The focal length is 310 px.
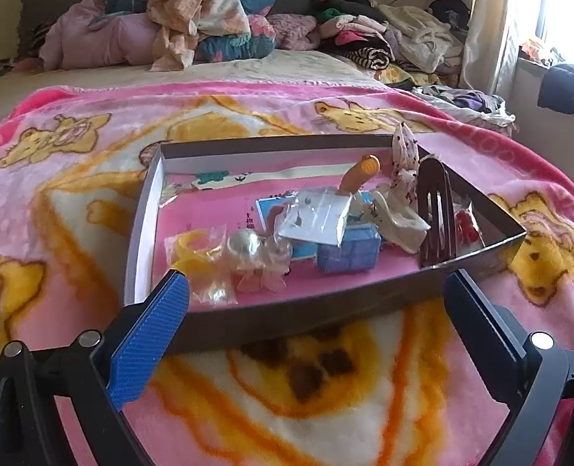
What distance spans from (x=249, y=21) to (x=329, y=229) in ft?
3.804

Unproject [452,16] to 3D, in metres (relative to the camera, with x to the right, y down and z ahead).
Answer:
(1.086, -1.408, 1.493)

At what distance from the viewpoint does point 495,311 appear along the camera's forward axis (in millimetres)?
76

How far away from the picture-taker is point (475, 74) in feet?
4.676

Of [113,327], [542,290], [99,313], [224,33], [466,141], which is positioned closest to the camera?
[113,327]

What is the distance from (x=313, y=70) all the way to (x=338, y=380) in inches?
41.49

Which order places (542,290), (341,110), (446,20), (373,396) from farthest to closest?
(446,20) > (341,110) > (542,290) > (373,396)

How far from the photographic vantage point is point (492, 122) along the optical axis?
3.610ft

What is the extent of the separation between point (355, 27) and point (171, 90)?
49.01 inches

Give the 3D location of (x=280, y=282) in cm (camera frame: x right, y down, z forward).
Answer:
(-0.5, 3.3, 21.0)

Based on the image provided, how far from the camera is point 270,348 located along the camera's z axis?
180 mm

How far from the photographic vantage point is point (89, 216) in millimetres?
255

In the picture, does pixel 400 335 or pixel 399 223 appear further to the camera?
pixel 399 223

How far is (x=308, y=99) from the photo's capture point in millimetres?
631

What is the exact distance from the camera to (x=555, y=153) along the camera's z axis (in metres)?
1.150

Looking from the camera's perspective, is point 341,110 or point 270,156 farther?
point 341,110

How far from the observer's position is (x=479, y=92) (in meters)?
1.299

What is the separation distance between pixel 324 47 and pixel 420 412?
5.921 feet

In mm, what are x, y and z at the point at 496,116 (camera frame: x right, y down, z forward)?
(932, -494, 1102)

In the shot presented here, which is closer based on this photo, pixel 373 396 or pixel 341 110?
pixel 373 396

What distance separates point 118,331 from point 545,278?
0.318 metres

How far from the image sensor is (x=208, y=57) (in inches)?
39.99

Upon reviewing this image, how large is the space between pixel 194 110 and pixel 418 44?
57.97 inches
